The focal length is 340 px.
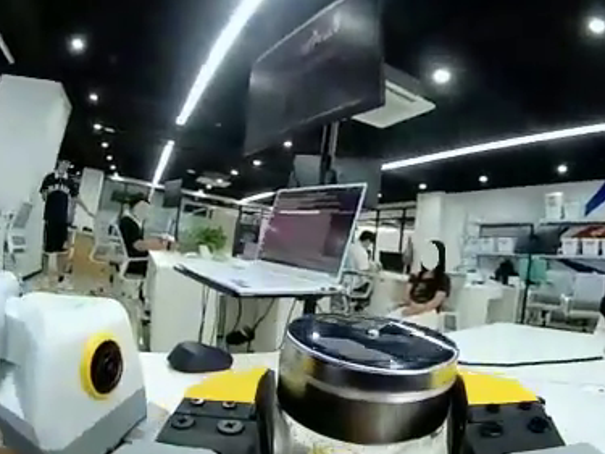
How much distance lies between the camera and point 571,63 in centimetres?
212.7

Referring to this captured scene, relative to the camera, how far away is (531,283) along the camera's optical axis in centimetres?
299.3

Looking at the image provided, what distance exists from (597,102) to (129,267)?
5.353 meters

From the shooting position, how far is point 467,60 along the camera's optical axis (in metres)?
2.639

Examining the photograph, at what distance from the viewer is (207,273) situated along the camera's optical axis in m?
0.727

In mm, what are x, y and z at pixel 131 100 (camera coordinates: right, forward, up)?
(-2577, 4308, 1780)

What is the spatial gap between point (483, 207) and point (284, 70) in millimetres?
5130

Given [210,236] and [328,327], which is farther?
[210,236]

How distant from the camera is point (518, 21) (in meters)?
1.935

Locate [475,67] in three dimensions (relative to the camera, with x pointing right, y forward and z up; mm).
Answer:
(1597, 2693, 1550)

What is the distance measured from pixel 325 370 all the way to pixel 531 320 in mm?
4595

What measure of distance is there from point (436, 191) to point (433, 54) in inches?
125.11

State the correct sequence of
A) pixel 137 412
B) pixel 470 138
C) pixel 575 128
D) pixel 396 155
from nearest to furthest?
1. pixel 137 412
2. pixel 575 128
3. pixel 470 138
4. pixel 396 155

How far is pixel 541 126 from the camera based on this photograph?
3.338 m

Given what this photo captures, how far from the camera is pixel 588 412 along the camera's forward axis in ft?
0.889

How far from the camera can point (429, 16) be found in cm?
223.2

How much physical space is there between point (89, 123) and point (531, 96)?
21.889 ft

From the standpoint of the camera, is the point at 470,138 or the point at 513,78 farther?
the point at 470,138

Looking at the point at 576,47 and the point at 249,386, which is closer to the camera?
the point at 249,386

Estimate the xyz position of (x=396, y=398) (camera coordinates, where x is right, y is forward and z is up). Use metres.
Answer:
(0.023, 0.078, -0.045)

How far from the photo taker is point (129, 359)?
12.7 cm

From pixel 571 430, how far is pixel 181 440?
1.360ft

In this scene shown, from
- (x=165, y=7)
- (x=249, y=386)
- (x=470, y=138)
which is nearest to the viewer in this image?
(x=249, y=386)
